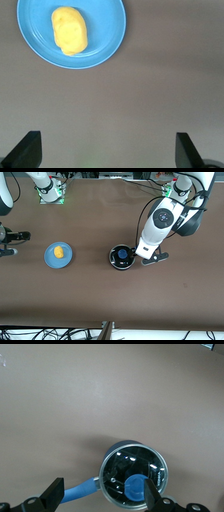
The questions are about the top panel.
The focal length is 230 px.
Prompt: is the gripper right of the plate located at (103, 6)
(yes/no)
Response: Yes.

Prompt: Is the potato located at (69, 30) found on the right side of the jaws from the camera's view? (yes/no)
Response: No.

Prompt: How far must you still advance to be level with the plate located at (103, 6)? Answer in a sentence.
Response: The forward distance from the fingertips along the approach axis to the plate located at (103, 6) is 27.4 centimeters.

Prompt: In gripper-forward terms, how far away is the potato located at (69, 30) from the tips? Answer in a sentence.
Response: In the pointing direction, the distance still to close between the jaws and the potato located at (69, 30) is 24.2 centimeters.

